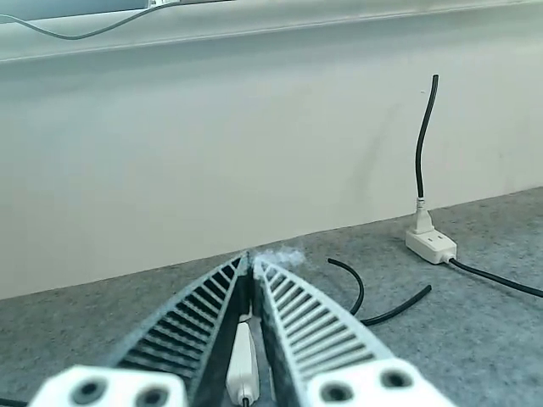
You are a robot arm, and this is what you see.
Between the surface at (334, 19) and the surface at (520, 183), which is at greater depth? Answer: the surface at (520, 183)
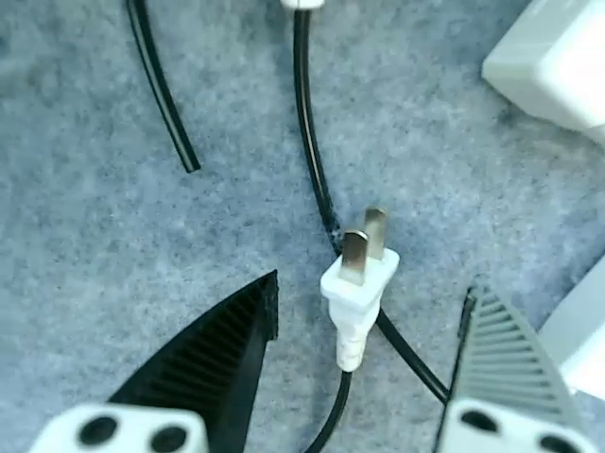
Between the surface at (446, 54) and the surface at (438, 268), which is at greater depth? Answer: the surface at (438, 268)
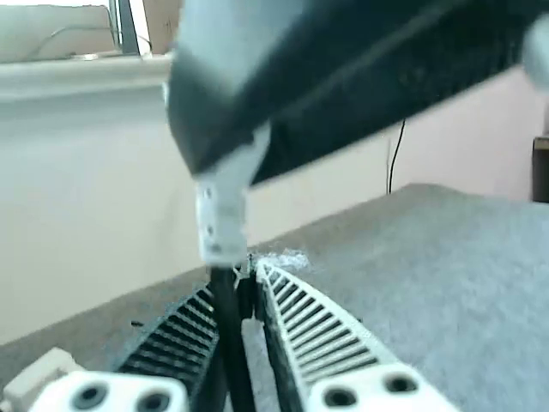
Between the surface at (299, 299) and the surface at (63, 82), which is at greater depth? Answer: the surface at (63, 82)
